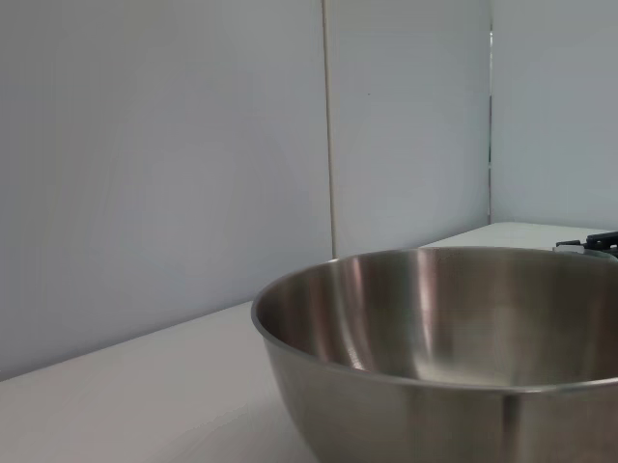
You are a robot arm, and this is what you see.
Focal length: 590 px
Q1. How much is the distance from the surface at <48, 384> to the surface at <135, 365>?
A1. 0.063 m

Q2. The surface at <300, 355> and the surface at <512, 285>: how much farther off is the second one?
A2. 0.135 m

Q3. What's the camera's distance to the surface at <135, 365>?
A3. 0.465 m

Q4. I want the depth gap: how far behind the surface at <48, 384> is the surface at <152, 191>?
A4. 0.087 m

Q5. camera to the surface at <385, 419> distance pls
A5. 0.219 m

Q6. Is it more than 0.3 m from the camera to the surface at <156, 225>? Write 1 for yes and 0 for no.
A6. 1

Q7. In the actual world, the surface at <512, 285> is how far from the surface at <156, 225>?
A7. 0.311 m

Q8. In the actual world, the surface at <300, 355> is how far from the surface at <385, 419>?
A8. 0.043 m

